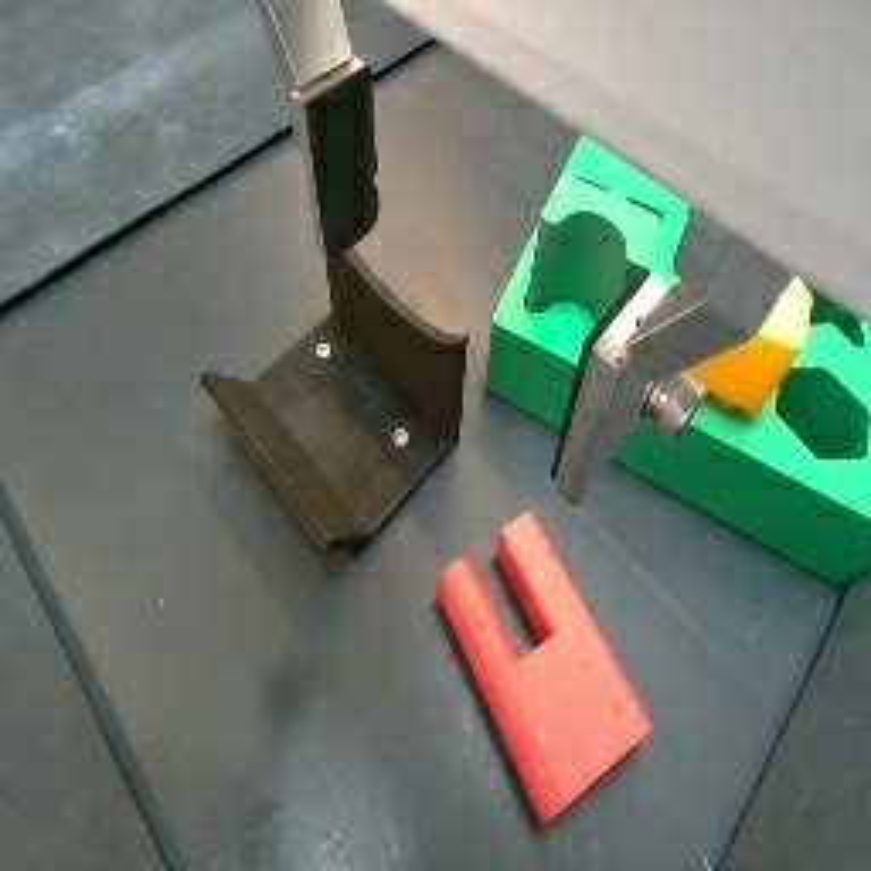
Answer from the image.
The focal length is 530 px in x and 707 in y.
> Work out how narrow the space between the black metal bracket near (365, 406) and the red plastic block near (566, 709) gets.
approx. 0.044 m
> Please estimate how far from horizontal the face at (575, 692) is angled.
approx. 0°
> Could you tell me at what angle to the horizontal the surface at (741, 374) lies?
approx. 88°
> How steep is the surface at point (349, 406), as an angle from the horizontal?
approx. 1°
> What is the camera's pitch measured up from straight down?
approx. 35°
